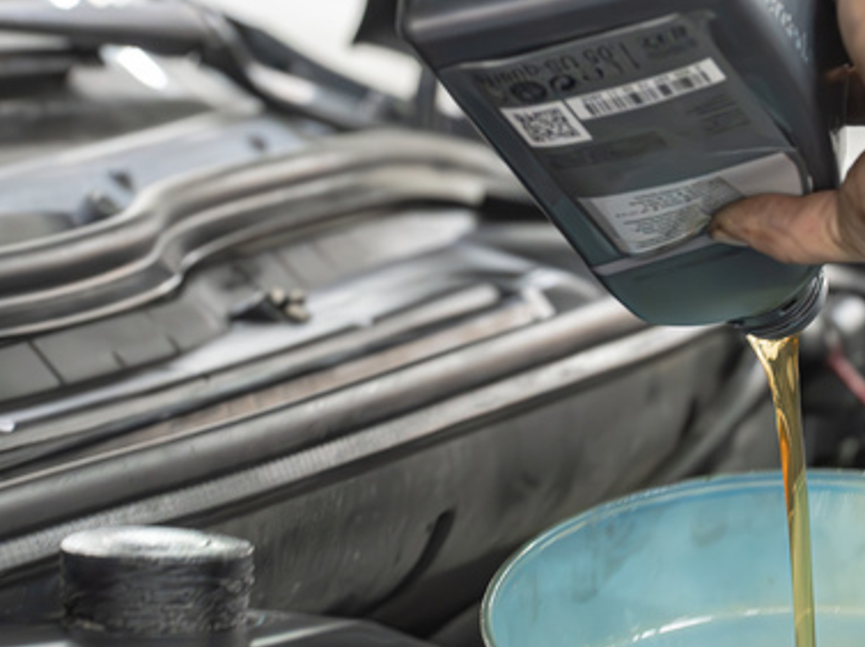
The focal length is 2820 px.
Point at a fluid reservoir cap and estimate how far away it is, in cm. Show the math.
Location: (154, 581)
Edge pixels: (60, 579), (253, 583)
Apparent span = sqrt((253 - 60)**2 + (583 - 579)**2) = 193 px
Actual span ~ 6.2 cm
Depth = focal length * actual span / apparent span = 2820 * 6.2 / 193 = 90.6 cm
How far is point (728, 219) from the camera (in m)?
1.026
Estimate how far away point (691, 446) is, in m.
1.431
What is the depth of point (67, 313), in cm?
122.1
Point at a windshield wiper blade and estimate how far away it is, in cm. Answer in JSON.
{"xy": [131, 24], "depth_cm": 149.1}
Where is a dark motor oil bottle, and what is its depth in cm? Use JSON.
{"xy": [636, 58], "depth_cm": 95.7}
